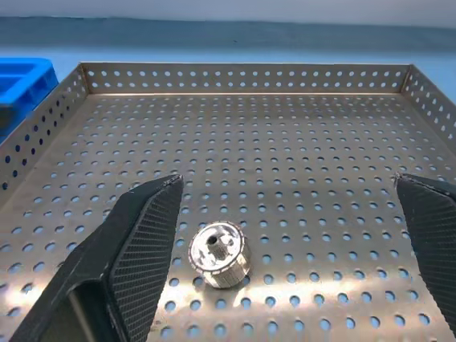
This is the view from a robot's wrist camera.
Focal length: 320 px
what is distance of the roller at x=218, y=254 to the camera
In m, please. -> Around 0.190 m.
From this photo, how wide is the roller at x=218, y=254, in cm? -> Just about 3.4 cm.
